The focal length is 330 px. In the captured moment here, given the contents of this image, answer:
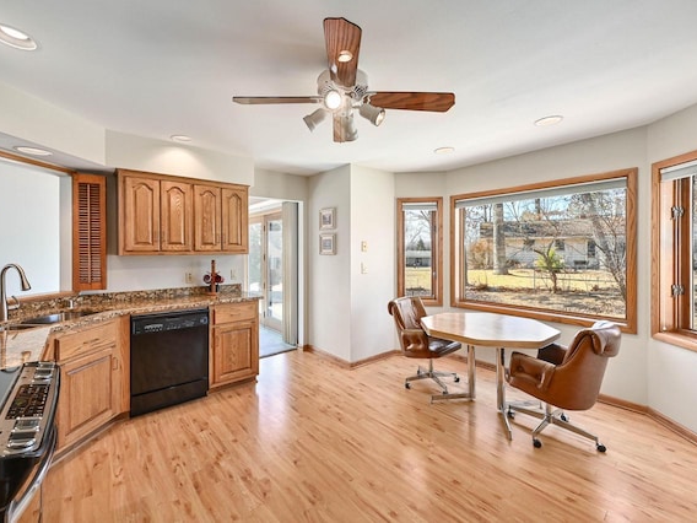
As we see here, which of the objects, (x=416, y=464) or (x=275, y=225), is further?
(x=275, y=225)

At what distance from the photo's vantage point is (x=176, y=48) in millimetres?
1698

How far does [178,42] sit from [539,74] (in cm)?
204

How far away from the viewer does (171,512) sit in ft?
5.72

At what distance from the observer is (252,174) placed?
3.75 m

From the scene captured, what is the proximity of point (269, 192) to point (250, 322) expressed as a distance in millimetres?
1774

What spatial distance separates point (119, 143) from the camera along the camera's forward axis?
9.44ft

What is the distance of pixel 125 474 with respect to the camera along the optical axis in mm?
2029

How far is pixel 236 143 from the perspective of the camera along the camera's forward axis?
3195mm

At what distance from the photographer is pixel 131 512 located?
173 cm

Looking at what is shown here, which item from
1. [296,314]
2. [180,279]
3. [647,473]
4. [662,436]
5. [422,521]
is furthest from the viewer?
[296,314]

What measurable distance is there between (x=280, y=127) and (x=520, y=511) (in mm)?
3065

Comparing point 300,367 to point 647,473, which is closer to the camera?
point 647,473

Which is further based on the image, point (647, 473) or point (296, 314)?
point (296, 314)

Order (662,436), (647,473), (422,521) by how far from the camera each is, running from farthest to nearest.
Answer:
1. (662,436)
2. (647,473)
3. (422,521)

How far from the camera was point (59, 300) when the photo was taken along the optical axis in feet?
8.98

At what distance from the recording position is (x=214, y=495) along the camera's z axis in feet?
6.14

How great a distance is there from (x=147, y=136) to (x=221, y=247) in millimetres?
1241

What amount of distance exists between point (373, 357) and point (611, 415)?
235 centimetres

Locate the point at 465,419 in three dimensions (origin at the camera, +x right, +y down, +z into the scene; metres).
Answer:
(0.97, 1.31, 2.76)

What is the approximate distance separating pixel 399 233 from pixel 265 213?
7.94ft

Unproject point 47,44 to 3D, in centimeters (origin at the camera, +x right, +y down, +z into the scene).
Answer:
(-155, -111, 164)

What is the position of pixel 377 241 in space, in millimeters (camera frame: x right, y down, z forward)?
(366, -263, 4283)
